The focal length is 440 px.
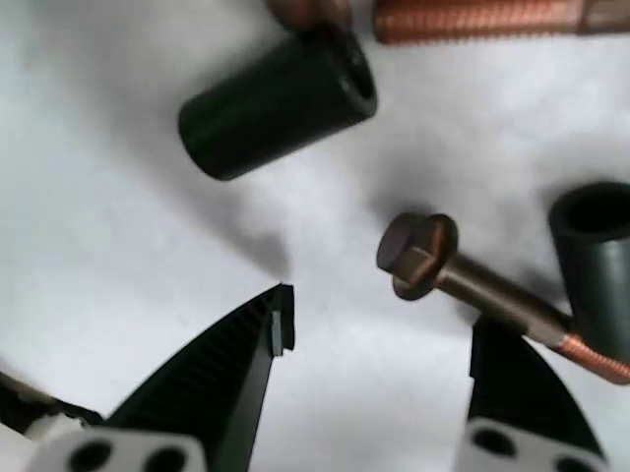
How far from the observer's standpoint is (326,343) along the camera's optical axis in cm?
16.2

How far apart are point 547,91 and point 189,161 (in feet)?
0.305

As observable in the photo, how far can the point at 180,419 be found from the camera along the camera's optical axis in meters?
0.085

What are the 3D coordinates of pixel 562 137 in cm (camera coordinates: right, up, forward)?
(5.6, 2.2, 10.0)

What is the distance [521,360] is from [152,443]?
80mm

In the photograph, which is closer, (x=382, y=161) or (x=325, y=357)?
(x=382, y=161)

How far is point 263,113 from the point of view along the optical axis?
10.0cm

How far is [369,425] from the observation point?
7.29 inches

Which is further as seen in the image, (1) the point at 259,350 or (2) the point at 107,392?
(2) the point at 107,392

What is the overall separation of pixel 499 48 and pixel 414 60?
17 mm

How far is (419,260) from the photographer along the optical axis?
11.3cm

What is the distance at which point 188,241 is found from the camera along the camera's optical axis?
0.147 m

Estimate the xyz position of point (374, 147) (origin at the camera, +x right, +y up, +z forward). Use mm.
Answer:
(15, 22, 113)

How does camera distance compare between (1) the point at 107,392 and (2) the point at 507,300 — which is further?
(1) the point at 107,392

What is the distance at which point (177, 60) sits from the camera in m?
0.112

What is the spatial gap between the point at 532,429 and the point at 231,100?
91mm

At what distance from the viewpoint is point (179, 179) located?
0.436ft
